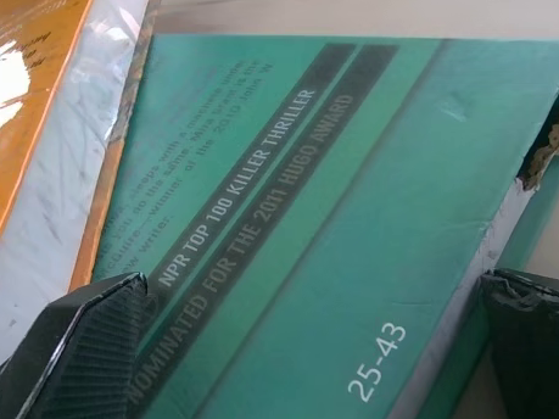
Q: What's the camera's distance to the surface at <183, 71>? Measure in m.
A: 0.160 meters
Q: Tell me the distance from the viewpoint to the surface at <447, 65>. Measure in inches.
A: 4.6 inches
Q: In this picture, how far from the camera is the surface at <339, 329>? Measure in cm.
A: 8.7 centimeters
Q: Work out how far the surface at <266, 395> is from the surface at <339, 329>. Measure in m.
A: 0.018 meters
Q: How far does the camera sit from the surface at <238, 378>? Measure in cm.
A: 8.9 centimeters
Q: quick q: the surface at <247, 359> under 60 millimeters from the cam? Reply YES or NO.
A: NO
